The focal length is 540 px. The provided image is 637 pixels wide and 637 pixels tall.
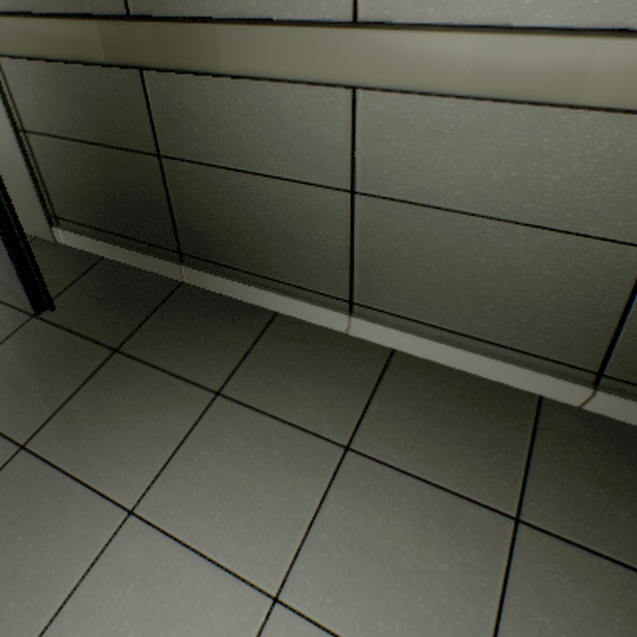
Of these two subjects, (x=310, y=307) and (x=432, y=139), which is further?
(x=310, y=307)

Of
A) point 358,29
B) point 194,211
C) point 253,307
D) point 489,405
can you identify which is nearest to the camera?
point 358,29

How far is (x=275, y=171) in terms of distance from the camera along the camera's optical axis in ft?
6.07

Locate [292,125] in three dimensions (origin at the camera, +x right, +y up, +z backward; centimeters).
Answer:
(-9, 63, -170)

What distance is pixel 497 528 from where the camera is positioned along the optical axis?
5.53 ft

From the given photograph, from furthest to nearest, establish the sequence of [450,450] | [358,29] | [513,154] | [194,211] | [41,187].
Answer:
[41,187] → [194,211] → [450,450] → [513,154] → [358,29]

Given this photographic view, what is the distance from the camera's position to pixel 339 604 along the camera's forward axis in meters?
1.53

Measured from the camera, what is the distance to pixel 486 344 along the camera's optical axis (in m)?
1.99

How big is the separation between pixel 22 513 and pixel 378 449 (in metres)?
1.14

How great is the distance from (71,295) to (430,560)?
180 centimetres

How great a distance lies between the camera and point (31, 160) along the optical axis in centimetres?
239

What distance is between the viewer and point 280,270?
2168mm

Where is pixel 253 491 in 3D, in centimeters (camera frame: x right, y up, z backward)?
(-21, -52, -174)

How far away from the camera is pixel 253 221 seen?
205 cm

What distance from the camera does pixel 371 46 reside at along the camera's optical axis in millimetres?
1394

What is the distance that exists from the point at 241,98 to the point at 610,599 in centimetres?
171

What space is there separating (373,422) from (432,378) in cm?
29

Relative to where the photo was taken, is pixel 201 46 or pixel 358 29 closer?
pixel 358 29

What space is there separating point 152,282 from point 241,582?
1.39 meters

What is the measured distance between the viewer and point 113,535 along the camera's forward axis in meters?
1.63

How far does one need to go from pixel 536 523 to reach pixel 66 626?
130 cm

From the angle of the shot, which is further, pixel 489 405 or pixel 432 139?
pixel 489 405

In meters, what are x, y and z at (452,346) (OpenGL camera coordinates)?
(0.45, -0.08, -2.04)
